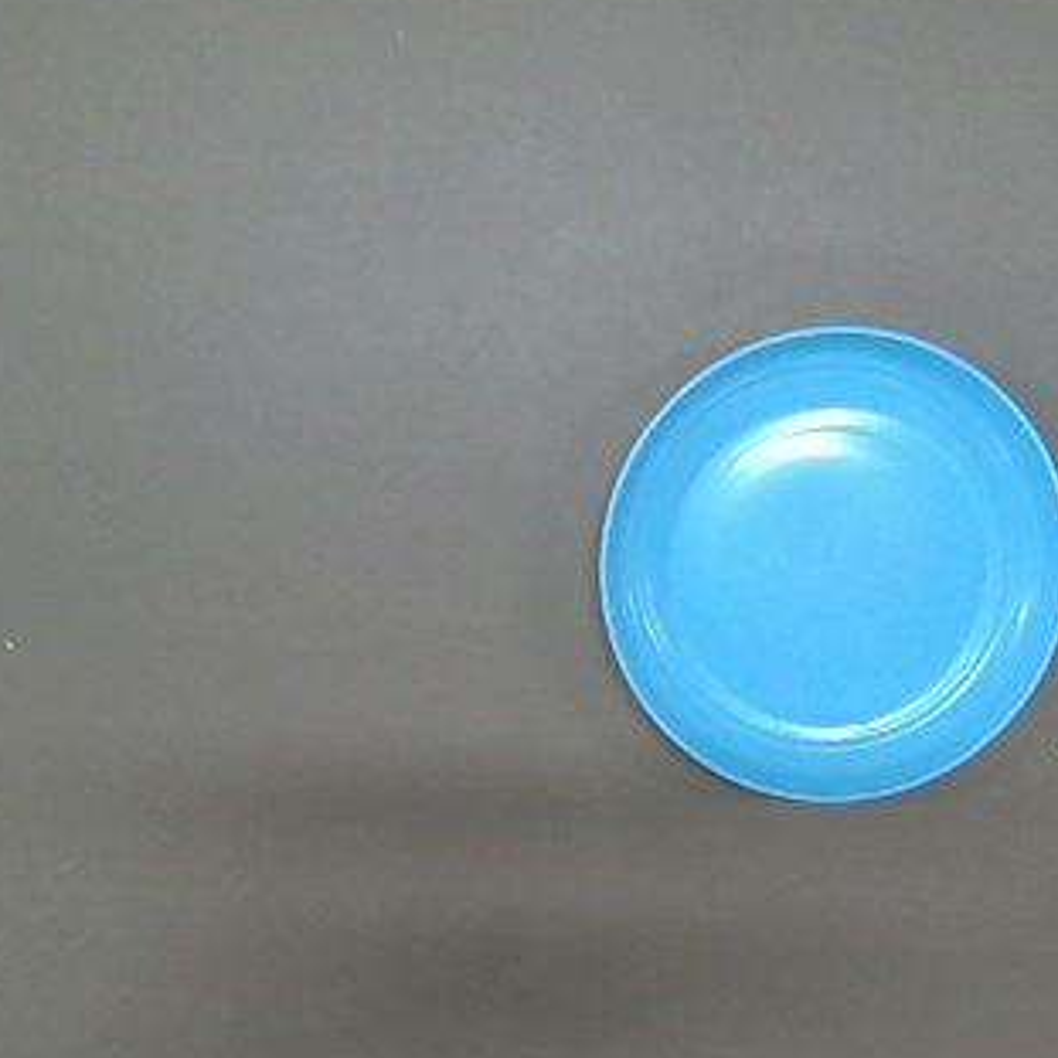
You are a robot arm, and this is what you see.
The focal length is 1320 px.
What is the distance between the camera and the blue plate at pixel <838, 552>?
Around 56.2 centimetres.
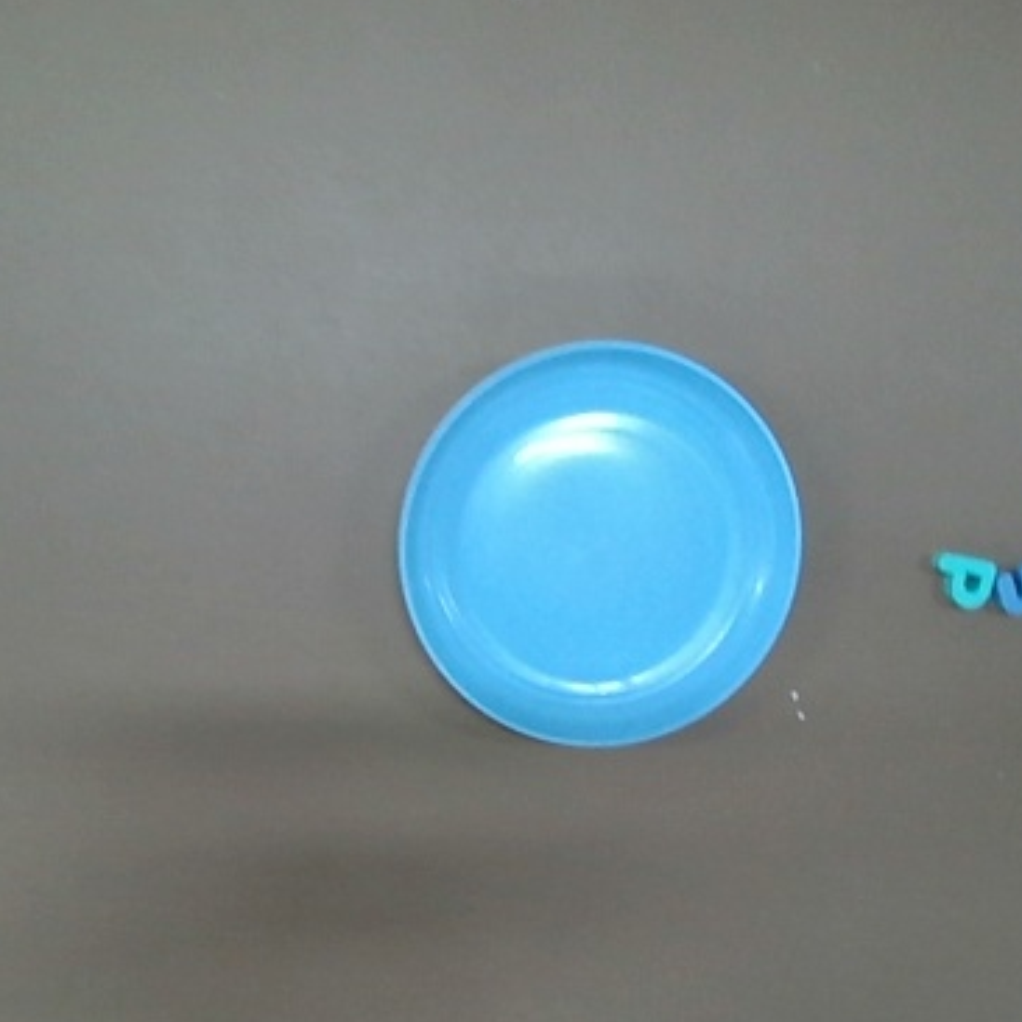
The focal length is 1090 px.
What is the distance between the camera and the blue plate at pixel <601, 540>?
Around 54.4 centimetres.
